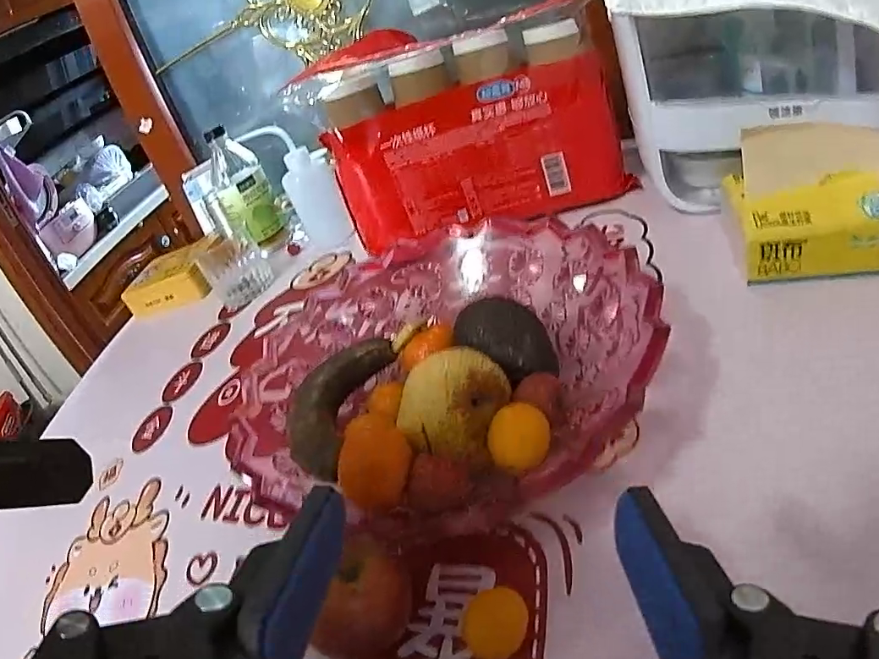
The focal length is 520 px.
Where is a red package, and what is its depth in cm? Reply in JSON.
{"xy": [527, 145], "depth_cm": 46.3}
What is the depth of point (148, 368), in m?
0.56
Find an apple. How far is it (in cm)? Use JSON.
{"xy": [367, 611], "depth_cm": 21.6}
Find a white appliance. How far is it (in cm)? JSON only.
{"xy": [757, 8], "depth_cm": 27.2}
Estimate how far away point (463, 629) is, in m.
0.22
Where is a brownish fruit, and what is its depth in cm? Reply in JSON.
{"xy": [437, 485], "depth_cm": 24.4}
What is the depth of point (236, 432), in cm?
29.9
